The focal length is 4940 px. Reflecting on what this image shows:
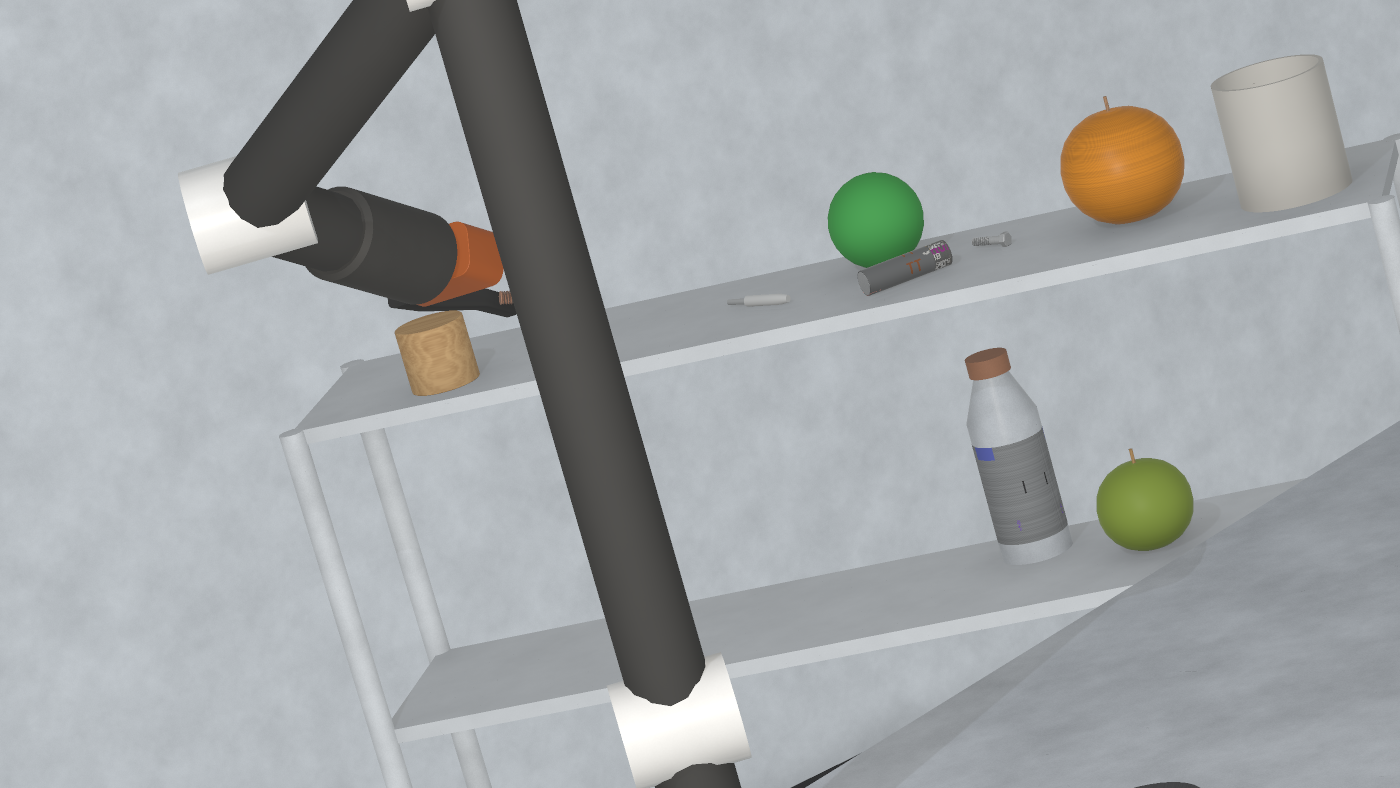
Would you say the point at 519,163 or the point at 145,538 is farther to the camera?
the point at 145,538

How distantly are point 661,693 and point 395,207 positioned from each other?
1.158ft

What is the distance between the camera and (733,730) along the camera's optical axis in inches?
97.39

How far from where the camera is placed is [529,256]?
2.41m

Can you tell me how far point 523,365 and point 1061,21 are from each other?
2065 millimetres

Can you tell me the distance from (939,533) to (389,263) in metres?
2.74

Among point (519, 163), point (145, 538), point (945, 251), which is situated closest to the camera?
point (519, 163)

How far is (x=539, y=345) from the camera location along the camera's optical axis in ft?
7.95

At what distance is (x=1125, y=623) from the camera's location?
277.9cm

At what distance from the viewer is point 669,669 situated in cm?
246.8

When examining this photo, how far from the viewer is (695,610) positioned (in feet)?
11.68

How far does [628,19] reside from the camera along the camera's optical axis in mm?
5101

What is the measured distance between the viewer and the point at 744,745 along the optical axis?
97.63 inches

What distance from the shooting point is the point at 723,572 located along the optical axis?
5.21 metres

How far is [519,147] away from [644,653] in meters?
0.27

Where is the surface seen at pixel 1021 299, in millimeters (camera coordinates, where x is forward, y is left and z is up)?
(5392, -351, 103)

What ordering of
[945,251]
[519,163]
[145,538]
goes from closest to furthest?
[519,163] → [945,251] → [145,538]

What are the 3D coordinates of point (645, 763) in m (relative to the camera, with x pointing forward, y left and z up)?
(2.474, 0.027, -0.185)

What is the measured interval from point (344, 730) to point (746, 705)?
0.48m

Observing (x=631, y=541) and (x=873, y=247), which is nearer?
(x=631, y=541)

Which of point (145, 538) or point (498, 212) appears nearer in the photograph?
point (498, 212)

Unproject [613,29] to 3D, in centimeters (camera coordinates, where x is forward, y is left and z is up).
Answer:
(509.2, 8.9, 37.6)
